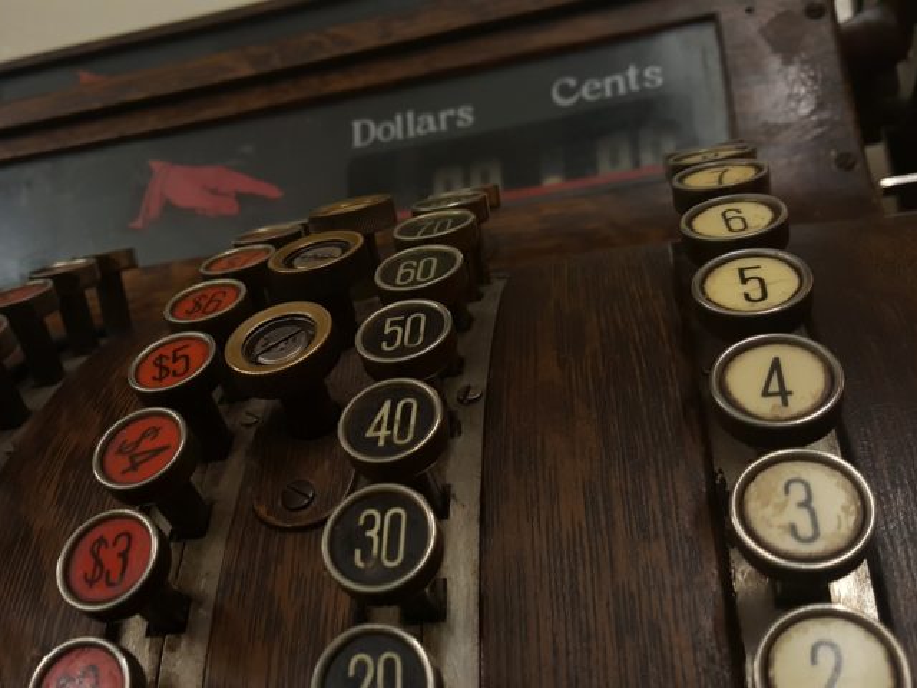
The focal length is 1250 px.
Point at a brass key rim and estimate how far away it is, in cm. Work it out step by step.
Position in the image: (790, 562)
Edge pixels: (730, 503), (871, 536)
Size in the image = √((871 - 730)² + (536 - 503)²) = 145 px
True size ≈ 1.9 cm
Distance = focal length · true size / size in the image = 1250 · 1.9 / 145 = 16.4 cm
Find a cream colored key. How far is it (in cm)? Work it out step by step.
Position in the image: (803, 515)
Edge pixels: (732, 498), (873, 532)
Size in the image = √((873 - 732)² + (532 - 498)²) = 145 px
True size ≈ 1.9 cm
Distance = focal length · true size / size in the image = 1250 · 1.9 / 145 = 16.4 cm
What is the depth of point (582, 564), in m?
0.18
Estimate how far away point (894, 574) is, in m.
0.17
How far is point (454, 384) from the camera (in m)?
0.22
